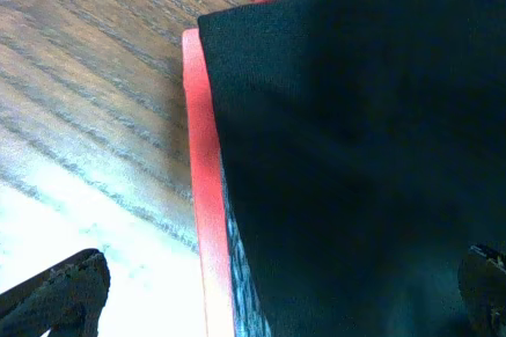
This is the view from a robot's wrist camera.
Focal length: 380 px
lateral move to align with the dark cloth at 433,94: 5.4 centimetres right
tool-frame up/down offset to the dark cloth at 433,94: 2.6 centimetres up
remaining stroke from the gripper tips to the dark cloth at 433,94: 5.7 centimetres
